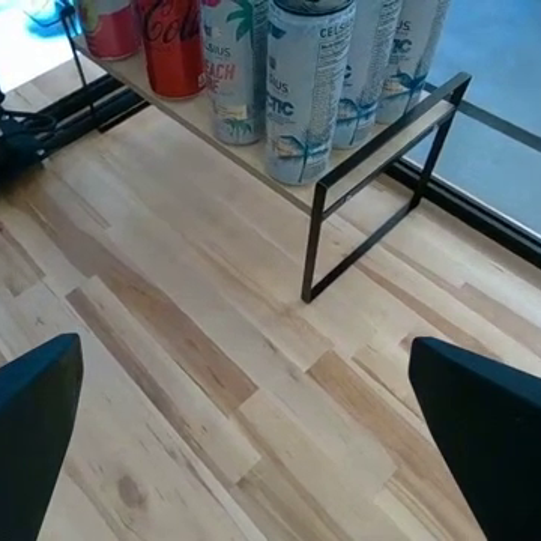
Q1. If horizontal pixel positions are counted from the image's left edge, is the red can at column 164, row 47's value larger or smaller than the gripper's?
A1. Smaller

Q2. Turning the photo 90 degrees so its right edge becomes the bottom, would the red can at column 164, row 47 be below or above the gripper?
A2. Above

